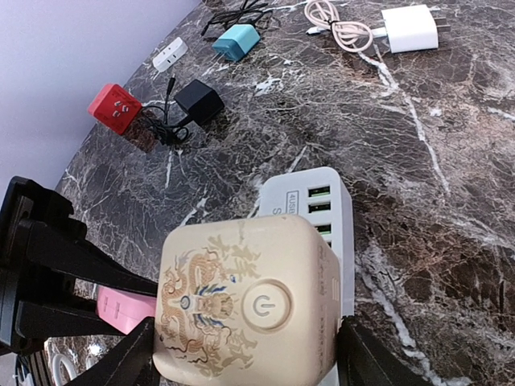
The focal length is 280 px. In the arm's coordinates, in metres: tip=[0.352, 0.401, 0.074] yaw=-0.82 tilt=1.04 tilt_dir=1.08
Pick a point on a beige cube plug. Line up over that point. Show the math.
Beige cube plug: pixel (247, 314)
Where the gripper would land: (251, 333)
Gap right in the image ≈ 0.013 m
Gap up in the image ≈ 0.005 m
Image right, in the arm's axes = (cos(yaw), sin(yaw)) = (cos(-0.82), sin(-0.82)) = (0.682, -0.731)
Image up, in the arm's axes = (-sin(yaw), cos(yaw)) = (0.731, 0.682)
Move = gap right × image right + gap up × image up = 0.013 × (0.682, -0.731) + 0.005 × (0.731, 0.682) = (0.013, -0.006) m
New position = tip + move = (0.352, 0.401) + (0.013, -0.006) = (0.365, 0.395) m
Length of the move = √(0.013² + (-0.006)²) = 0.014 m
Already lined up (within 0.02 m)? 0.014 < 0.02, so yes
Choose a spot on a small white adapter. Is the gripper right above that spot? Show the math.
Small white adapter: pixel (174, 51)
Where the gripper would land: (251, 333)
Gap right in the image ≈ -0.169 m
Gap up in the image ≈ 0.398 m
Image right, in the arm's axes = (cos(yaw), sin(yaw)) = (cos(-0.82), sin(-0.82)) = (0.682, -0.731)
Image up, in the arm's axes = (-sin(yaw), cos(yaw)) = (0.731, 0.682)
Move = gap right × image right + gap up × image up = -0.169 × (0.682, -0.731) + 0.398 × (0.731, 0.682) = (0.176, 0.395) m
New position = tip + move = (0.352, 0.401) + (0.176, 0.395) = (0.528, 0.796) m
Length of the move = √(0.176² + 0.395²) = 0.432 m
Lined up (within 0.02 m)? 0.432 ≥ 0.02, so no
